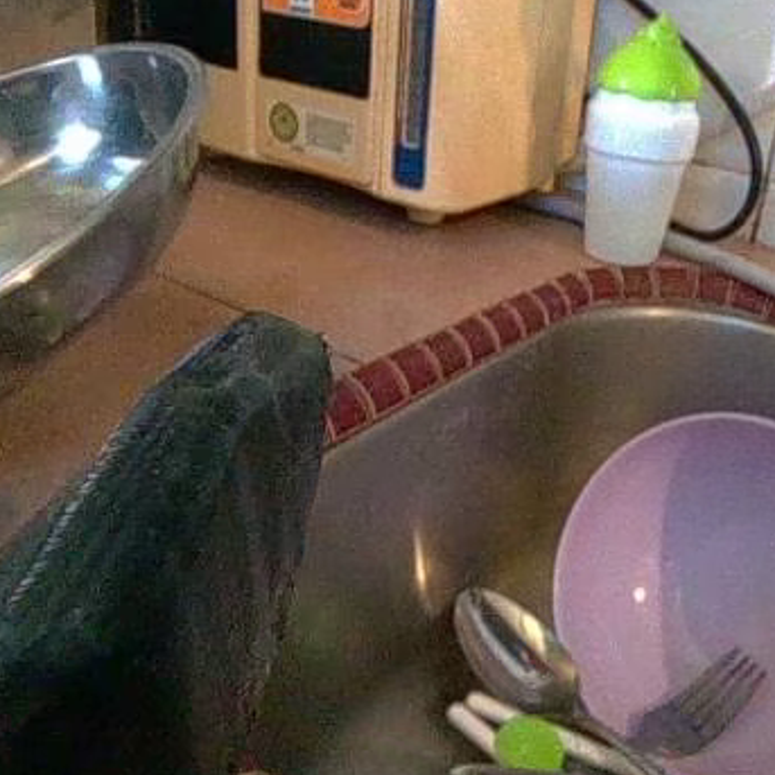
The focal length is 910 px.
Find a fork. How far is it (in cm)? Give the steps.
Location: (690, 717)
Edge pixels: (683, 686), (718, 734)
Apparent span = √((718 - 683)² + (734 - 686)²) = 59 px
Actual span ≈ 2.4 cm
Distance from the camera = focal length × actual span / apparent span = 910 × 2.4 / 59 = 37.0 cm
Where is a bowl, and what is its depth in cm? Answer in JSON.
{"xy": [721, 534], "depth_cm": 38.8}
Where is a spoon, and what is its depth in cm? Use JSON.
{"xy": [514, 654], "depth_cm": 37.8}
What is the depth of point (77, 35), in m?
0.430
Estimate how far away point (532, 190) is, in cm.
50.7
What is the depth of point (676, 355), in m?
0.433
